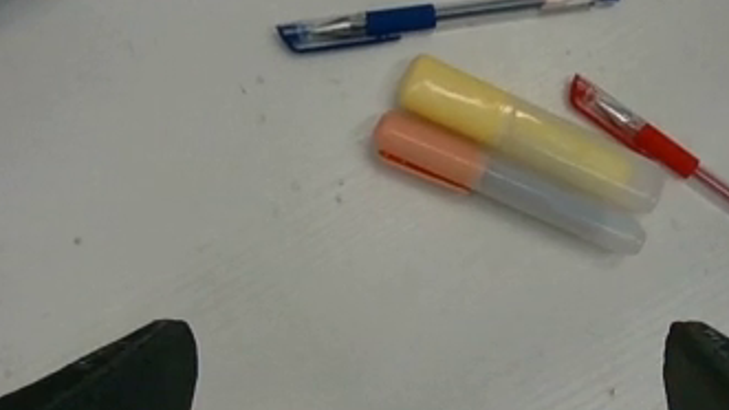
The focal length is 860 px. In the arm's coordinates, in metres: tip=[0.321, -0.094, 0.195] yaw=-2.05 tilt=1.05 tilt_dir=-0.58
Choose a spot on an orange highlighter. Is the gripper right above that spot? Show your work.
Orange highlighter: pixel (412, 144)
Spot straight below the gripper: (359, 359)
Gap right in the image ≈ 0.017 m
Gap up in the image ≈ 0.083 m
Image right, in the arm's axes = (cos(yaw), sin(yaw)) = (cos(-2.05), sin(-2.05)) = (-0.461, -0.887)
Image up, in the arm's axes = (-sin(yaw), cos(yaw)) = (0.887, -0.461)
Move = gap right * image right + gap up * image up = 0.017 * (-0.461, -0.887) + 0.083 * (0.887, -0.461) = (0.066, -0.053) m
New position = tip + move = (0.321, -0.094) + (0.066, -0.053) = (0.387, -0.147) m
Distance to move = sqrt(0.066^2 + (-0.053)^2) = 0.085 m
Lined up (within 0.02 m)? 0.085 >= 0.02, so no
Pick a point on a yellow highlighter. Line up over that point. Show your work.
Yellow highlighter: pixel (441, 93)
Spot straight below the gripper: (359, 359)
Gap right in the image ≈ 0.030 m
Gap up in the image ≈ 0.105 m
Image right, in the arm's axes = (cos(yaw), sin(yaw)) = (cos(-2.05), sin(-2.05)) = (-0.461, -0.887)
Image up, in the arm's axes = (-sin(yaw), cos(yaw)) = (0.887, -0.461)
Move = gap right * image right + gap up * image up = 0.030 * (-0.461, -0.887) + 0.105 * (0.887, -0.461) = (0.079, -0.075) m
New position = tip + move = (0.321, -0.094) + (0.079, -0.075) = (0.400, -0.169) m
Distance to move = sqrt(0.079^2 + (-0.075)^2) = 0.109 m
Lined up before the move (within 0.02 m)? 0.109 >= 0.02, so no
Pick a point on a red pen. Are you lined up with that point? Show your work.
Red pen: pixel (593, 100)
Spot straight below the gripper: (359, 359)
Gap right in the image ≈ 0.098 m
Gap up in the image ≈ 0.109 m
Image right, in the arm's axes = (cos(yaw), sin(yaw)) = (cos(-2.05), sin(-2.05)) = (-0.461, -0.887)
Image up, in the arm's axes = (-sin(yaw), cos(yaw)) = (0.887, -0.461)
Move = gap right * image right + gap up * image up = 0.098 * (-0.461, -0.887) + 0.109 * (0.887, -0.461) = (0.052, -0.137) m
New position = tip + move = (0.321, -0.094) + (0.052, -0.137) = (0.373, -0.231) m
Distance to move = sqrt(0.052^2 + (-0.137)^2) = 0.147 m
Lined up (within 0.02 m)? 0.147 >= 0.02, so no
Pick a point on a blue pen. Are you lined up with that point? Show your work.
Blue pen: pixel (373, 27)
Spot straight below the gripper: (359, 359)
Gap right in the image ≈ 0.002 m
Gap up in the image ≈ 0.134 m
Image right, in the arm's axes = (cos(yaw), sin(yaw)) = (cos(-2.05), sin(-2.05)) = (-0.461, -0.887)
Image up, in the arm's axes = (-sin(yaw), cos(yaw)) = (0.887, -0.461)
Move = gap right * image right + gap up * image up = 0.002 * (-0.461, -0.887) + 0.134 * (0.887, -0.461) = (0.118, -0.064) m
New position = tip + move = (0.321, -0.094) + (0.118, -0.064) = (0.439, -0.158) m
Distance to move = sqrt(0.118^2 + (-0.064)^2) = 0.134 m
Lined up (within 0.02 m)? 0.134 >= 0.02, so no
